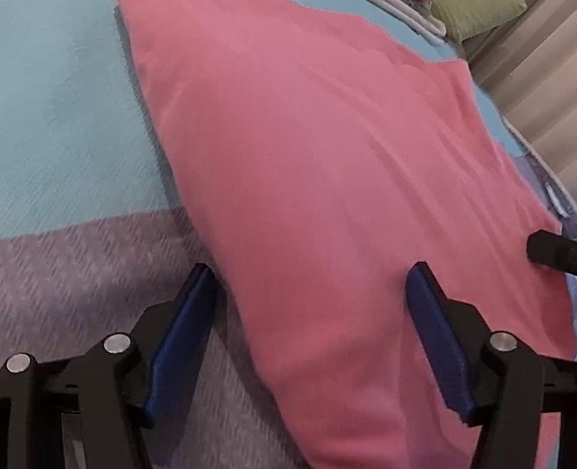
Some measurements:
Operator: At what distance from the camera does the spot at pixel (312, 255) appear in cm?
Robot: ~10.4 cm
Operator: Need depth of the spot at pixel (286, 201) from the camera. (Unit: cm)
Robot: ~10.7 cm
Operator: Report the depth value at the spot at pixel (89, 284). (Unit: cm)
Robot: ~9.0 cm
